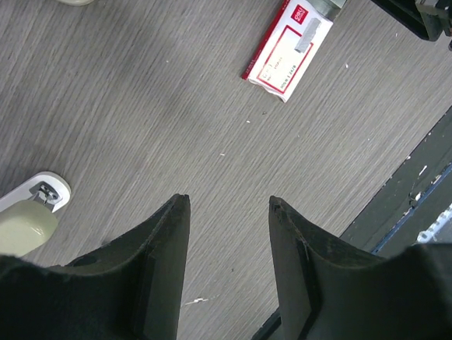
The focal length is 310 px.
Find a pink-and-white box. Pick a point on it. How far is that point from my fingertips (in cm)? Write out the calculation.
Where the fingertips would meet: at (228, 201), depth ≈ 14.9 cm
Pink-and-white box: at (293, 37), depth ≈ 21.9 cm
Ahead = object depth − fingertip depth = 21.9 − 14.9 = 7.0 cm
Right of the fingertips ≈ 4.6 cm
Down from the fingertips ≈ -10.9 cm
Straight-line distance = √(ahead² + right² + down²) = √(7.0² + 4.6² + (-10.9)²) = 13.7 cm
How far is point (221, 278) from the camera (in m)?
0.316
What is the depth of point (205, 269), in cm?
30.5
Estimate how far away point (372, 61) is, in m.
0.258
